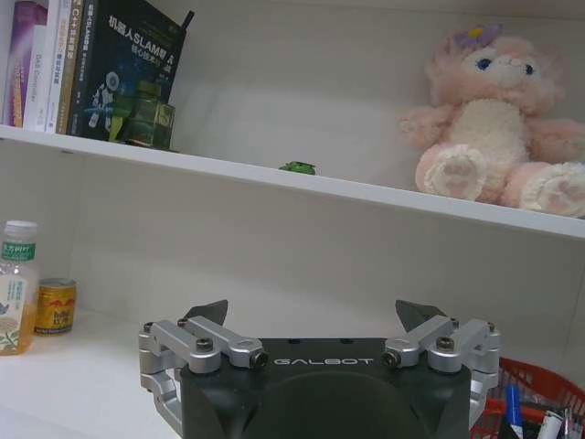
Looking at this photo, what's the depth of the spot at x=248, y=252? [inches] 27.3 in
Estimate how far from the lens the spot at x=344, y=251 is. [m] 0.655 m
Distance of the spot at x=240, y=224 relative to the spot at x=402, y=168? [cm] 31.5 cm
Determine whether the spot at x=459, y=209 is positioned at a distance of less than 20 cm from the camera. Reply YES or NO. NO
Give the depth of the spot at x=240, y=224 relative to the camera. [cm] 69.5 cm
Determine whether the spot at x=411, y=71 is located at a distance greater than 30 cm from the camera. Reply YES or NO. YES
